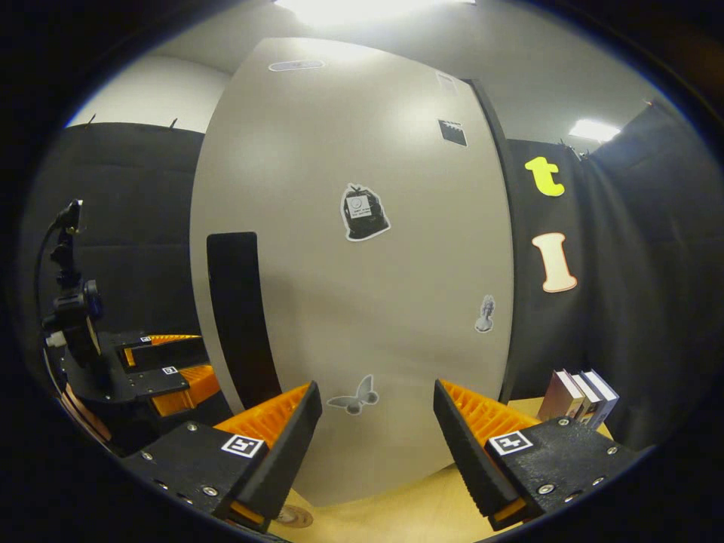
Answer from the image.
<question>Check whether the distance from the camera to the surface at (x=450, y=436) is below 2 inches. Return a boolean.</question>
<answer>False</answer>
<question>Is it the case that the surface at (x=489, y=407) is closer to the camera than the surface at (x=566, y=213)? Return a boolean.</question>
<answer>True</answer>
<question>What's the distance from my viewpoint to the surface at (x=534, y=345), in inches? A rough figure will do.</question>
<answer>28</answer>
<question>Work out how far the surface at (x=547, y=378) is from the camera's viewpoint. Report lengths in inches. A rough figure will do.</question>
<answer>25</answer>
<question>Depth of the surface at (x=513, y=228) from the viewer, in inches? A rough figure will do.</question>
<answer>11</answer>
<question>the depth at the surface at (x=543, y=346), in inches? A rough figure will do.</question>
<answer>27</answer>
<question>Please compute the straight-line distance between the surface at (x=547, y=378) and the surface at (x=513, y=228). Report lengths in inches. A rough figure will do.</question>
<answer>33</answer>
